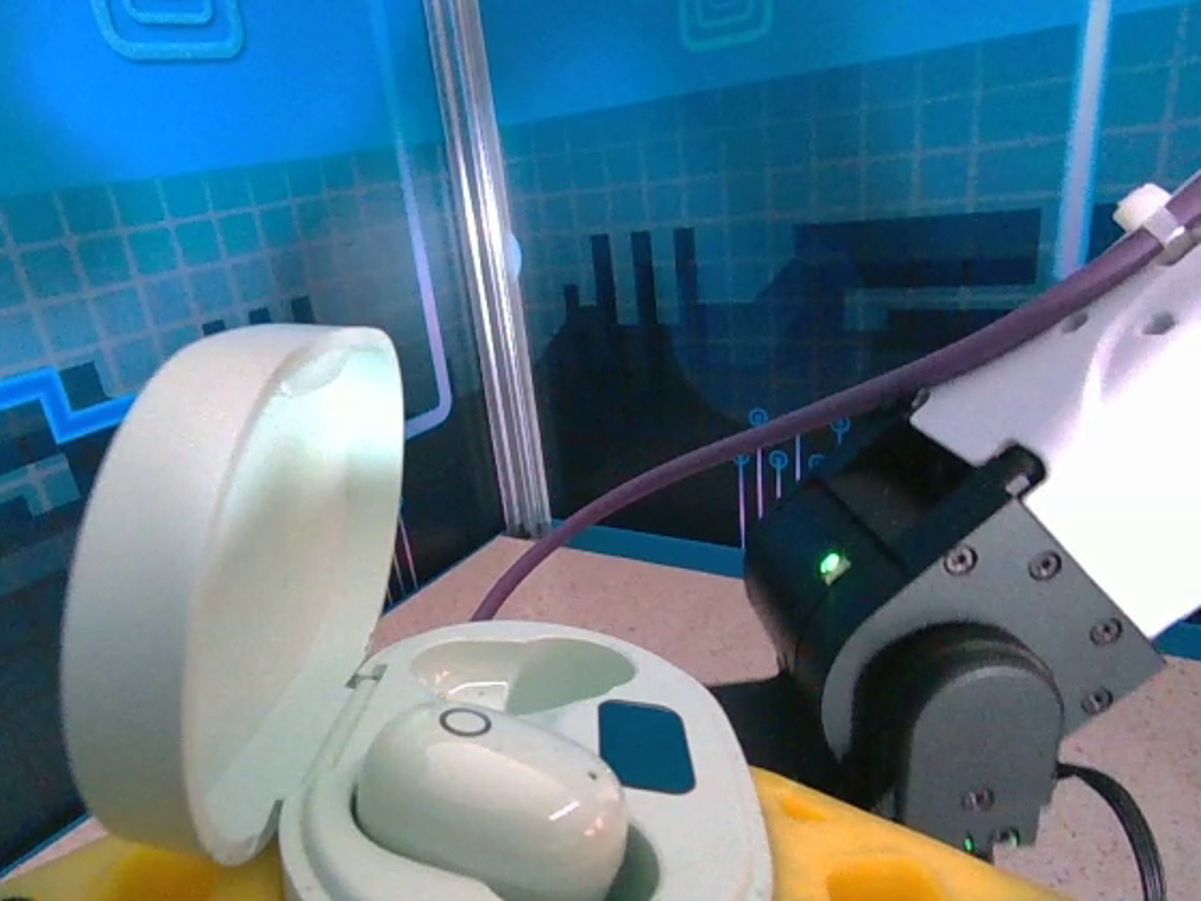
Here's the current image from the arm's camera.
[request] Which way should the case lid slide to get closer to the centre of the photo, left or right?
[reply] right
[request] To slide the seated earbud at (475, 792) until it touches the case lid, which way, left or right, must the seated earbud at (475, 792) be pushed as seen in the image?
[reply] left
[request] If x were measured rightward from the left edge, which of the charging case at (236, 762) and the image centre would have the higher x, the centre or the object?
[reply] the centre
